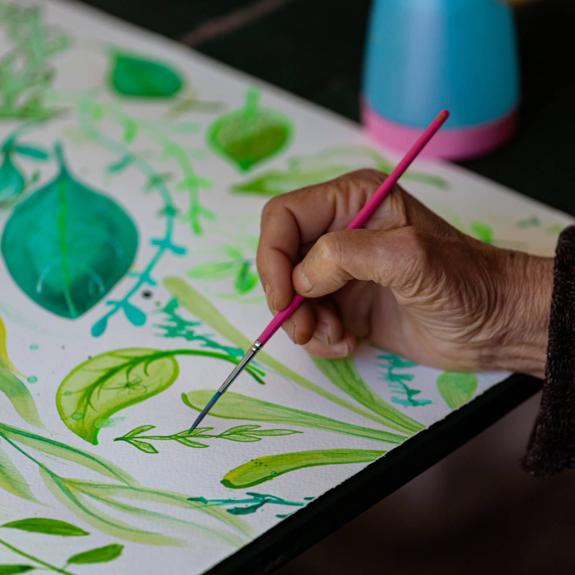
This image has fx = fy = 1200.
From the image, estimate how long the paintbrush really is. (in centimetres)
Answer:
approximately 16.5 cm
